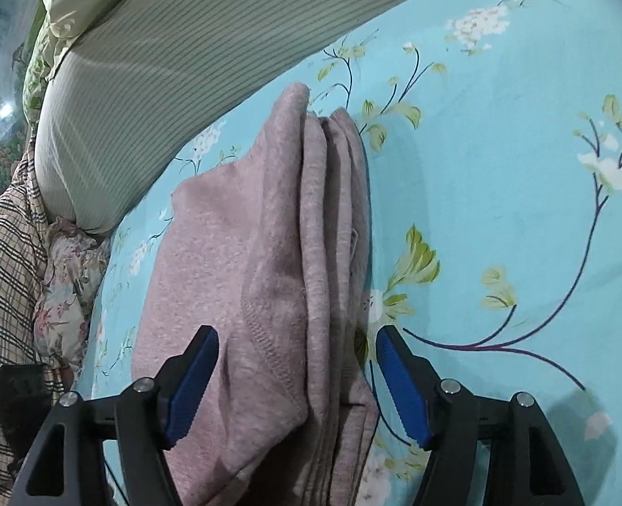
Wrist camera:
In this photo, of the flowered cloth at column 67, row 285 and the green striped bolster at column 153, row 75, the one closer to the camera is the green striped bolster.
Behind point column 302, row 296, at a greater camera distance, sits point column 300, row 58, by 20.1cm.
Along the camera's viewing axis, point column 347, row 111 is 20.7cm out.
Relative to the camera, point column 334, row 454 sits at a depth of 9.7cm.
